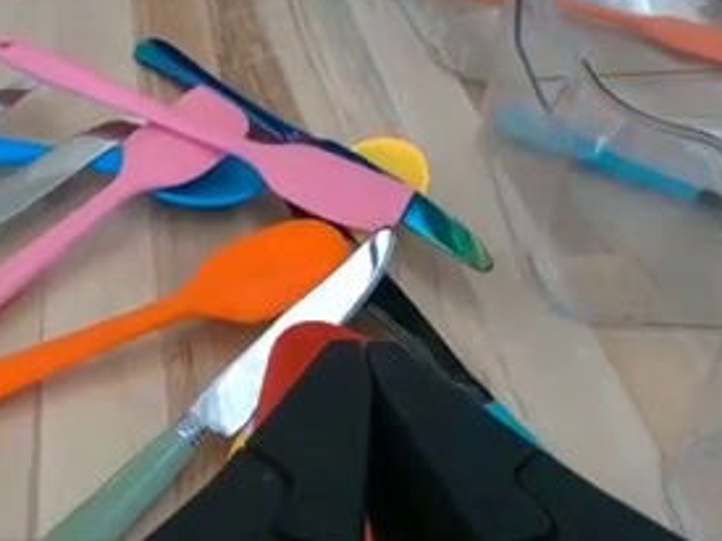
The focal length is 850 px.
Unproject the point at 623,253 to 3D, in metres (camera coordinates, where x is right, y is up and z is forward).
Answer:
(0.117, 0.008, 0.398)

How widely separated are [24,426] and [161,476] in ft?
0.171

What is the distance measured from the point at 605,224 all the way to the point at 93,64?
0.269 m

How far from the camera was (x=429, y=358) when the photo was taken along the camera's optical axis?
1.084 ft

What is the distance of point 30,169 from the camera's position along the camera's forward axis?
35.5cm

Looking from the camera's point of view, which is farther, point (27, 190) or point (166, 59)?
point (166, 59)

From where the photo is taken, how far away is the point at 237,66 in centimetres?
45.3

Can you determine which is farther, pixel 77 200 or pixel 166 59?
pixel 166 59

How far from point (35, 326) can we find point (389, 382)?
25.5 centimetres

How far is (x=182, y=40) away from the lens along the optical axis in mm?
461

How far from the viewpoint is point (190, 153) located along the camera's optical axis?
0.368 metres

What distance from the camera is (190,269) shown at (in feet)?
1.138

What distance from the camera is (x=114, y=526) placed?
0.264m

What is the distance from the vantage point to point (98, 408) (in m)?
0.296

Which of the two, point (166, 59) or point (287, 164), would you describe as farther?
point (166, 59)

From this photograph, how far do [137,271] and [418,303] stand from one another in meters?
0.115

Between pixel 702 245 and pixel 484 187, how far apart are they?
0.103 metres

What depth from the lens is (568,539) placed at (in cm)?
6.2

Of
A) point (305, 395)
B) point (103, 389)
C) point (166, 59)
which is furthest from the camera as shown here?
point (166, 59)

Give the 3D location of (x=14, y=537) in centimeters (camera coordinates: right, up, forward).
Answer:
(-10.8, -8.2, 26.0)

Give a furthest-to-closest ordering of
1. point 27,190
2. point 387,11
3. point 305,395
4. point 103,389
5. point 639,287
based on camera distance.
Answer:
point 387,11 → point 639,287 → point 27,190 → point 103,389 → point 305,395

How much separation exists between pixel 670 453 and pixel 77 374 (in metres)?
0.219

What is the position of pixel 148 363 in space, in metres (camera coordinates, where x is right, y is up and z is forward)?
(-0.079, -0.034, 0.312)
